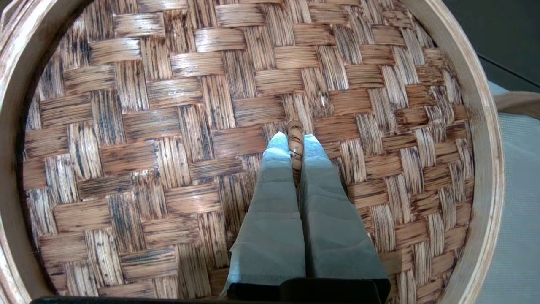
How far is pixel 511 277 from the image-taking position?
26.8 centimetres

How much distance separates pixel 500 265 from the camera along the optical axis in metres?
0.267

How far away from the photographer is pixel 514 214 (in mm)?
274

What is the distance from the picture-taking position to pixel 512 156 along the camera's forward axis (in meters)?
0.276

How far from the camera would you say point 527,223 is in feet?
0.902
